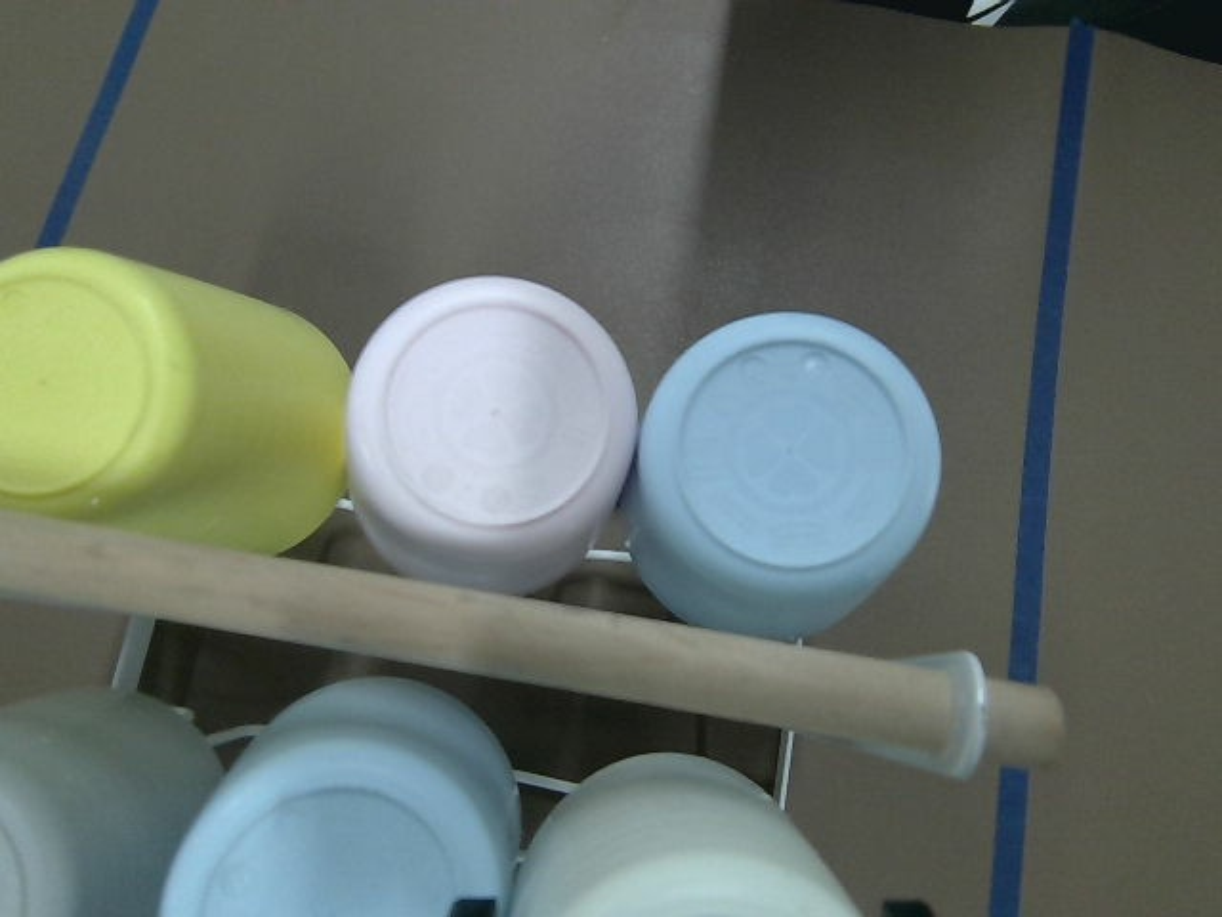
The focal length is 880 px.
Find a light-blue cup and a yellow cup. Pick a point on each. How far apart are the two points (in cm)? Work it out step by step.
Light-blue cup: pixel (783, 488), depth ≈ 16.8 cm
Yellow cup: pixel (172, 405), depth ≈ 17.5 cm
Offset across the image ≈ 12.1 cm
Depth offset = 17.5 - 16.8 = 0.7 cm
Straight-line distance = √(offset across the image² + depth offset²) = √(12.1² + 0.7²) = 12.1 cm
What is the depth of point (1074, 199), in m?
0.36
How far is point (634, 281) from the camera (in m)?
0.35
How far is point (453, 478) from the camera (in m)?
0.17
